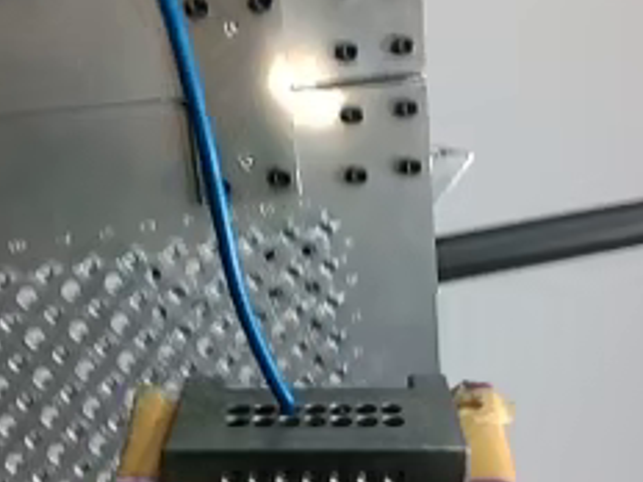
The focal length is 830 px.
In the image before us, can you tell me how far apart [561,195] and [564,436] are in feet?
0.492

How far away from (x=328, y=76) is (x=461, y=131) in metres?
0.101

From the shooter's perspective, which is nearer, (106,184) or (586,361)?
(106,184)

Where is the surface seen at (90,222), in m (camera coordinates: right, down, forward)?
(-0.107, -0.008, 0.384)

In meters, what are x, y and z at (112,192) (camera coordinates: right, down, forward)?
(-0.096, -0.022, 0.385)

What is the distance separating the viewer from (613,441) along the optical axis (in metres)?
0.529

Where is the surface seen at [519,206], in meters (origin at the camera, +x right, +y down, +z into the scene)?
(0.117, -0.020, 0.496)

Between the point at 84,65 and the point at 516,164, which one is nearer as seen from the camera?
the point at 84,65

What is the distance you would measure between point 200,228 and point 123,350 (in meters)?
0.070

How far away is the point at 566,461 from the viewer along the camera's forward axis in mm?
518

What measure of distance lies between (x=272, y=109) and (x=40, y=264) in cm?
13.0

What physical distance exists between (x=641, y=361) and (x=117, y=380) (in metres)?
0.329

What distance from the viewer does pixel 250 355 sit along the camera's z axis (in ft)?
1.380

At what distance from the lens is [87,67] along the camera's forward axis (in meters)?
0.372

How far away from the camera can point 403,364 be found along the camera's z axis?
1.470 ft

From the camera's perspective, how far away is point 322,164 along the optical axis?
41.5 cm

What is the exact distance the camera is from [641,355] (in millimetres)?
530

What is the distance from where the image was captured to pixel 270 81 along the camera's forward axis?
39.8cm

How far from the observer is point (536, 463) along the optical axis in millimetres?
508

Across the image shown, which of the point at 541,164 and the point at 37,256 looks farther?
the point at 541,164

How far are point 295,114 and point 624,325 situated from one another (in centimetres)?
26.1
